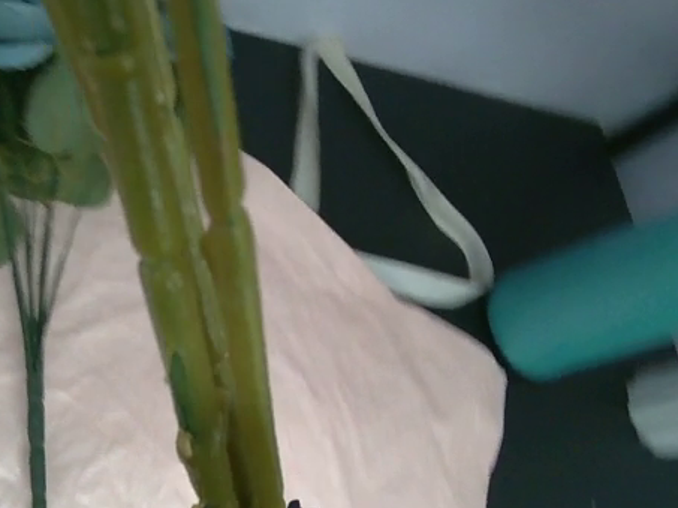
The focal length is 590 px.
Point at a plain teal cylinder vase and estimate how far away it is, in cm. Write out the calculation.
Pixel: (609, 298)
Edge pixels: (606, 232), (643, 351)
Span in the image = sqrt((643 - 606)**2 + (351 - 232)**2) = 125 px
Real span ~ 9.8 cm
Depth = focal length * real span / span in the image = 590 * 9.8 / 125 = 46.3 cm
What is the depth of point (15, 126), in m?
0.334
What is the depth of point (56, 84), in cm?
32.4
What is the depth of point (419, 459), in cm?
43.7
